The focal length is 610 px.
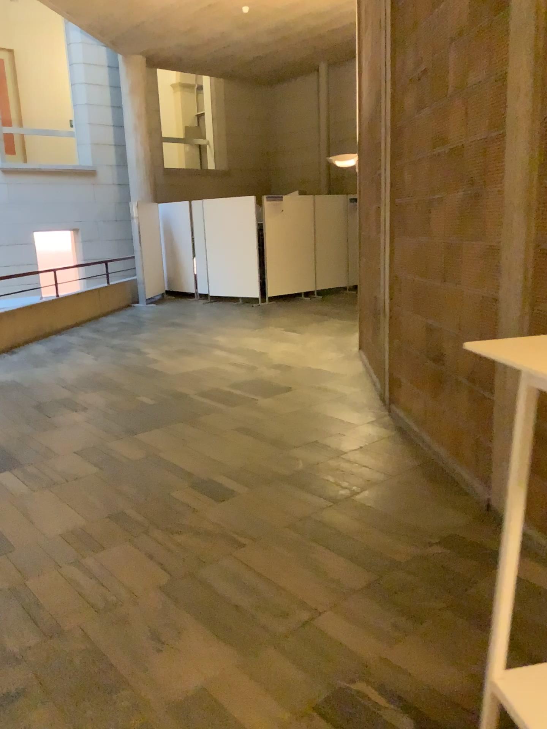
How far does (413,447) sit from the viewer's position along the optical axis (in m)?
4.00

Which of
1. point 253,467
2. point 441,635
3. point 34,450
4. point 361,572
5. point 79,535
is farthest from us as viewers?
point 34,450

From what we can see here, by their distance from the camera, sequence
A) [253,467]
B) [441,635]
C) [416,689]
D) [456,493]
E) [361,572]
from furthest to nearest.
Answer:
[253,467], [456,493], [361,572], [441,635], [416,689]

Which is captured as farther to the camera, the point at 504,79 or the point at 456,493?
the point at 456,493

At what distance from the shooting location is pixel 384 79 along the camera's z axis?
4.50m

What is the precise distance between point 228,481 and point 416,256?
190 cm

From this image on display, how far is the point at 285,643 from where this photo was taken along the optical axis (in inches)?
85.3

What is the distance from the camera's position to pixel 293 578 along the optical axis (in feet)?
8.38

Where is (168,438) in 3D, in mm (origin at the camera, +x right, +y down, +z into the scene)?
(-734, 578, 4277)

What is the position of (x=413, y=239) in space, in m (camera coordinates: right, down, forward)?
(0.94, -0.78, 4.06)

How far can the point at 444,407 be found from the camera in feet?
11.9

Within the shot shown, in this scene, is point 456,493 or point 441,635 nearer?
point 441,635

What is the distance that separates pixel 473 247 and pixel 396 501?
1378mm

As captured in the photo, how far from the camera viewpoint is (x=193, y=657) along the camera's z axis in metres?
2.12

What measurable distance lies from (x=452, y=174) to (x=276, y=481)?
6.48 feet

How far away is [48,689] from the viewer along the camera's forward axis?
6.56ft

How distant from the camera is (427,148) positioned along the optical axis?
3643 millimetres

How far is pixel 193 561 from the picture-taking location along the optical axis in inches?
107

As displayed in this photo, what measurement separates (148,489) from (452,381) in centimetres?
185

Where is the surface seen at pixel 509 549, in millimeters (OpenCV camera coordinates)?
(603, 490, 1541)

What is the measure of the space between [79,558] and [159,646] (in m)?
0.77

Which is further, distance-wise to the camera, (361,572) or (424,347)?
(424,347)

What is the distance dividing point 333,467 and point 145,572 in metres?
1.42
